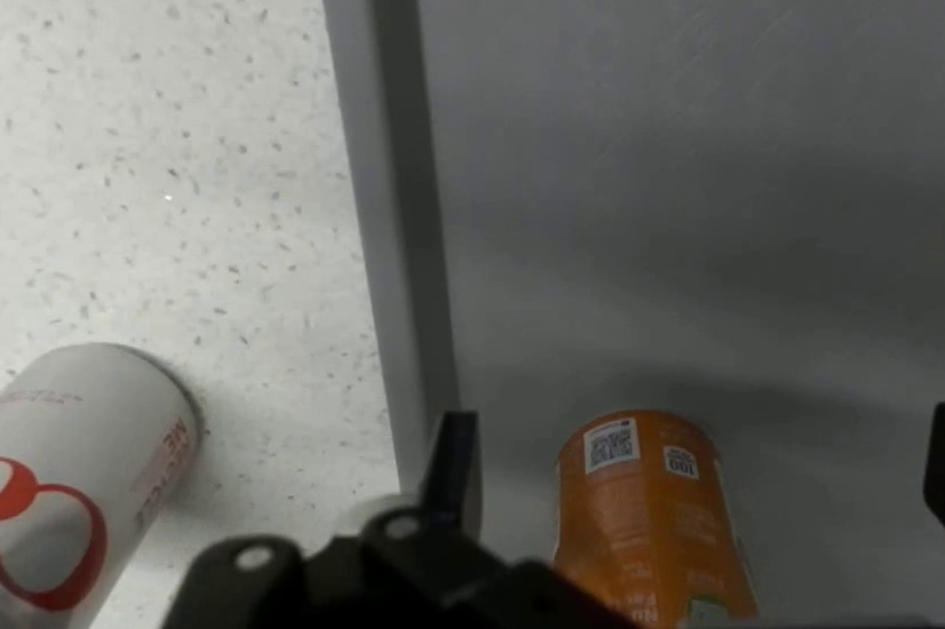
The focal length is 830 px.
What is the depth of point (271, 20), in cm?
21.7
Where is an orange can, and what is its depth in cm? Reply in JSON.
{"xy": [648, 506], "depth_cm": 23.1}
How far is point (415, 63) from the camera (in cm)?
21.8
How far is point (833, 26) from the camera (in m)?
0.21
